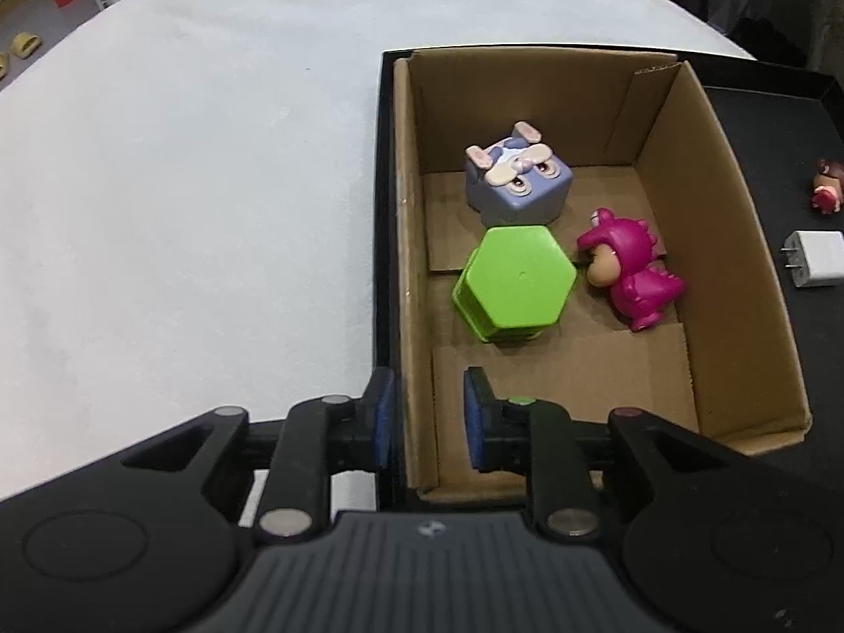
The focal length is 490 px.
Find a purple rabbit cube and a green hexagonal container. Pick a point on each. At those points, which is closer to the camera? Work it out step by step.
Purple rabbit cube: pixel (518, 182), depth: about 23.6 cm
Green hexagonal container: pixel (510, 290), depth: about 20.3 cm
Comparison: 20.3 < 23.6
Closer to the camera: green hexagonal container
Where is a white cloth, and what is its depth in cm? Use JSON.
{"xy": [204, 153], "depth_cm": 31.8}
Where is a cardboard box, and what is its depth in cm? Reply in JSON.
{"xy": [725, 245], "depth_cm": 19.2}
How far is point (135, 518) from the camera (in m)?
0.054
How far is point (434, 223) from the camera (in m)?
0.268
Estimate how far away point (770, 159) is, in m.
0.294
